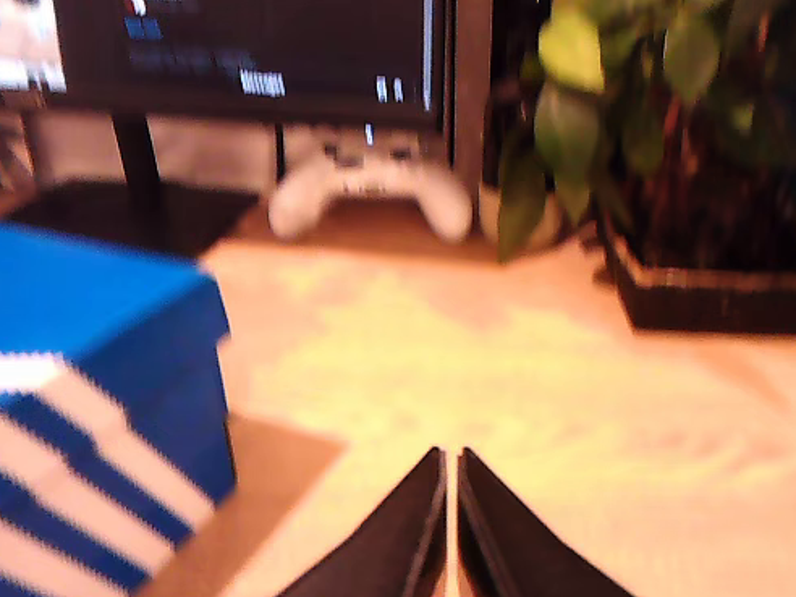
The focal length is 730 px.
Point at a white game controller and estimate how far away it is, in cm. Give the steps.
Pixel: (326, 180)
Edges: (272, 195), (470, 199)
Span in the image = sqrt((470 - 272)**2 + (199 - 195)**2) = 198 px
Real span ~ 15.4 cm
Distance from the camera = focal length * real span / span in the image = 730 * 15.4 / 198 = 56.8 cm
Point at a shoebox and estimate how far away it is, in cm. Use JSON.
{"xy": [70, 452], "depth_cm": 23.4}
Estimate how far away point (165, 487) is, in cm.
28.6
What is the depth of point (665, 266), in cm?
48.4
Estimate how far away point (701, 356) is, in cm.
42.9
